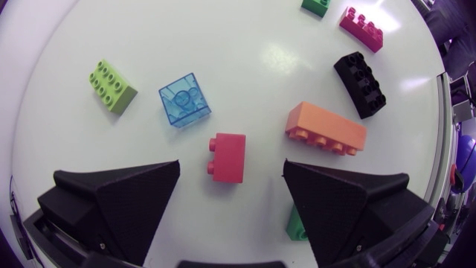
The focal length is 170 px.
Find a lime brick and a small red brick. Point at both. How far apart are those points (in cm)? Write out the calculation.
Lime brick: pixel (112, 86), depth ≈ 13.2 cm
Small red brick: pixel (227, 157), depth ≈ 10.5 cm
Difference across the image ≈ 12.5 cm
Depth difference = 13.2 − 10.5 = 2.7 cm
Total distance = √(difference across the image² + depth difference²) = √(12.5² + 2.7²) = 12.8 cm
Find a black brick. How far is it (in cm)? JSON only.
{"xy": [361, 74], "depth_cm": 12.3}
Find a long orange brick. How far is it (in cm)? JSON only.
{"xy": [326, 129], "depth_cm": 10.4}
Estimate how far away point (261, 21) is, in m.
0.16
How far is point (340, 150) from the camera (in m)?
0.10
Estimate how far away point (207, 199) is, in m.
0.13
